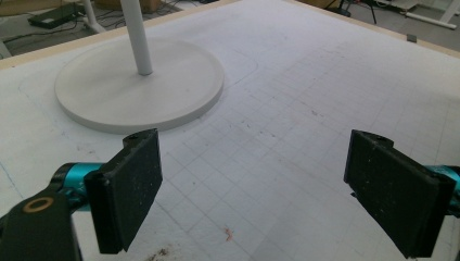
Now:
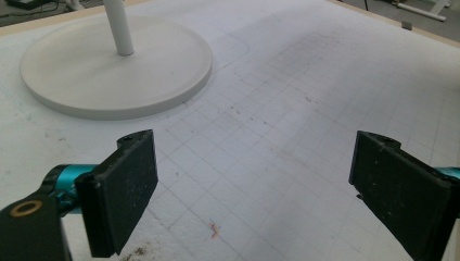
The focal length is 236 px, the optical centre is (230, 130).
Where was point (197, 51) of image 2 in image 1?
[210, 69]
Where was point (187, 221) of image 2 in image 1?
[203, 226]
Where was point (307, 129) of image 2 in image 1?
[313, 142]
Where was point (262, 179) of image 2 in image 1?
[271, 188]
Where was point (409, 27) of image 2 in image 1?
[414, 40]
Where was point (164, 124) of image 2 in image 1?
[181, 138]
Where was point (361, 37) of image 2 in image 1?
[366, 51]
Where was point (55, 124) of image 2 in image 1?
[86, 138]
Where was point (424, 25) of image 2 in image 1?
[434, 33]
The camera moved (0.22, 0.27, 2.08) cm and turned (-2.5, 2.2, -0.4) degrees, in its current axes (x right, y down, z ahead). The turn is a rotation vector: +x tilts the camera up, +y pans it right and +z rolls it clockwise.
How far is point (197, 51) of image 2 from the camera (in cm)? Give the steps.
In image 1: (210, 69)
Lens distortion: small
With the camera's turn undone = (210, 69) rotated by (2.5, -2.2, 0.4) degrees = (201, 57)
Disparity in y = 57 - 51 = 6 px, too small to triangulate
Estimated depth ~ 30.5 cm
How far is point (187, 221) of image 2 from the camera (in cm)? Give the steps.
In image 1: (203, 226)
Lens distortion: small
With the camera's turn undone = (203, 226) rotated by (2.5, -2.2, 0.4) degrees = (194, 214)
Disparity in x = 194 - 187 = 7 px, too small to triangulate
Estimated depth ~ 16.7 cm
